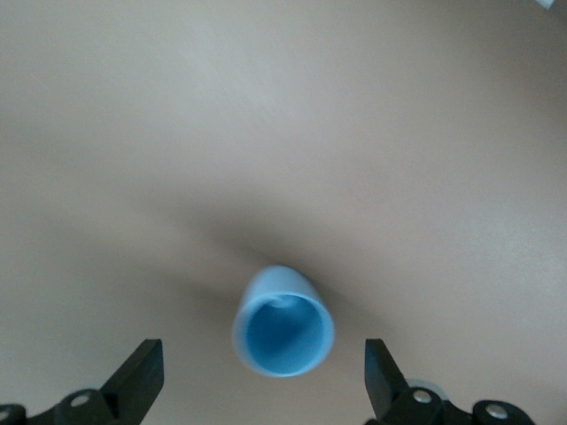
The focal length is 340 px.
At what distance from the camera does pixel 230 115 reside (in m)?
0.34

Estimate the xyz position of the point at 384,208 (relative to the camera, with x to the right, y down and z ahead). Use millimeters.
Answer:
(106, -8, 371)

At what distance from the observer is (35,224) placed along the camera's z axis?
1.148ft

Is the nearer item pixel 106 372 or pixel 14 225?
pixel 14 225

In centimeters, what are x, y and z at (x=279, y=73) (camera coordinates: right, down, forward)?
(-0.7, -14.0, 33.5)

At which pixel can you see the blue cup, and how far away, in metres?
(283, 323), 0.368 metres

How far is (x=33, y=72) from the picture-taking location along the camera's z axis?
32.0 cm

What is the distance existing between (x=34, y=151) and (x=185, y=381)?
297 mm

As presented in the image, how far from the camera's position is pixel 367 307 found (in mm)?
395

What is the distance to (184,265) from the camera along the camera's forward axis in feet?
1.21

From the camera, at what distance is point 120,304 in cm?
37.5

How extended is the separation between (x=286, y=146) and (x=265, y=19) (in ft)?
0.39

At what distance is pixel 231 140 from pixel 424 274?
0.852ft

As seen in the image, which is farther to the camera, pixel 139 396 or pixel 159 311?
pixel 159 311

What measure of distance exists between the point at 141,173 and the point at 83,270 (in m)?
0.12

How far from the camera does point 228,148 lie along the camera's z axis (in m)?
0.35

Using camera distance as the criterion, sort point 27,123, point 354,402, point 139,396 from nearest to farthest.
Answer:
1. point 139,396
2. point 27,123
3. point 354,402

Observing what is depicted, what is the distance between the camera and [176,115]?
1.106 feet
